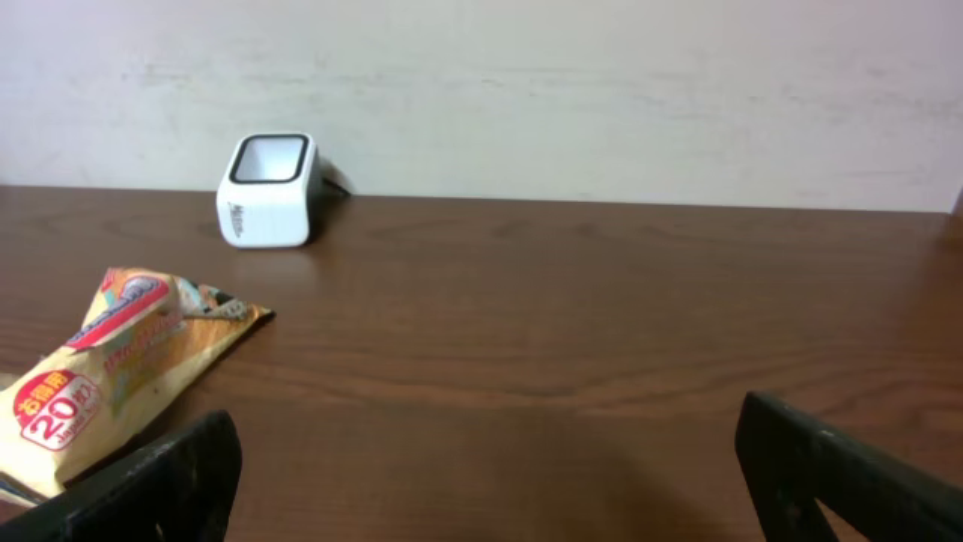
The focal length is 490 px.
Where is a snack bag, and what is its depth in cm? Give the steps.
Location: (161, 321)
Opposite edges: (74, 338), (149, 420)
Size in pixels = √((149 − 74)² + (420 − 338)²) = 111 px
True size ≈ 6.4 cm
Depth = focal length × true size / size in pixels = 490 × 6.4 / 111 = 28.3 cm
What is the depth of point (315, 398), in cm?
32.3
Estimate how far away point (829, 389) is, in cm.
33.4
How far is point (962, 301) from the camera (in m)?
0.428
